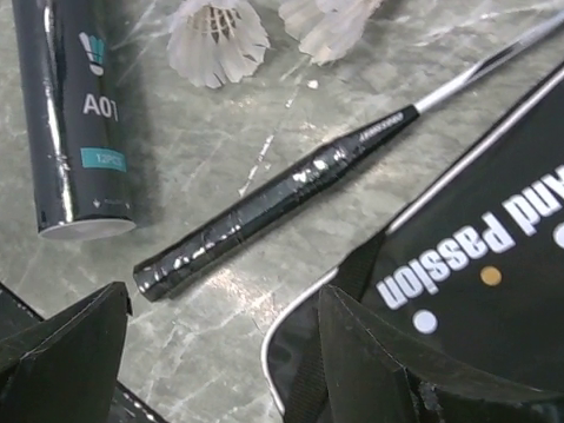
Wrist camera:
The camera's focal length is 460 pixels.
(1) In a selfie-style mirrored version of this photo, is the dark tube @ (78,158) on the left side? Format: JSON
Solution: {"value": "no"}
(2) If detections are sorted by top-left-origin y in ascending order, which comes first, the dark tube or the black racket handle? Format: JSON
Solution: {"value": "the dark tube"}
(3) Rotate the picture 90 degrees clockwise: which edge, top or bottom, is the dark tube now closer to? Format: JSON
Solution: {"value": "top"}
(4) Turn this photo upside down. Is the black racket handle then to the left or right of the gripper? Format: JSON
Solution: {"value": "right"}
